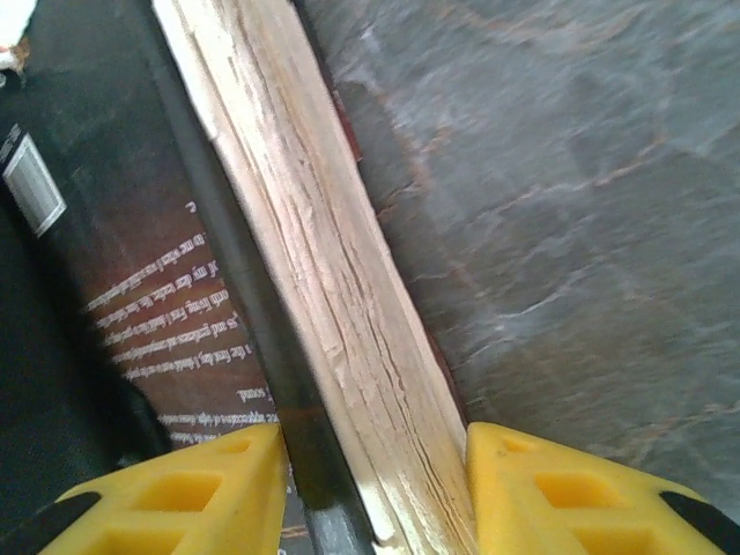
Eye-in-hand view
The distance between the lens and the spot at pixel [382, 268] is 0.09 meters.
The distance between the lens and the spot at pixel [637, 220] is 0.07 meters.
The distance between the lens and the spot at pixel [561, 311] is 0.08 meters.
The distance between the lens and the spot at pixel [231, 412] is 0.12 meters.
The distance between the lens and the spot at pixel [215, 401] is 0.12 meters.
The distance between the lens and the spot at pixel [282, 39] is 0.08 meters.
